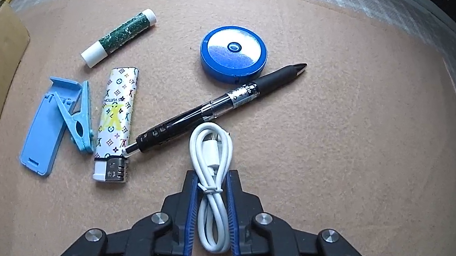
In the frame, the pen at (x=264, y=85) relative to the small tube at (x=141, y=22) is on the right.
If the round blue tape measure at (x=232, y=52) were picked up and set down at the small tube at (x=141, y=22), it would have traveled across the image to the left.
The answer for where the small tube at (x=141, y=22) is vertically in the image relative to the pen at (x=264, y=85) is up.
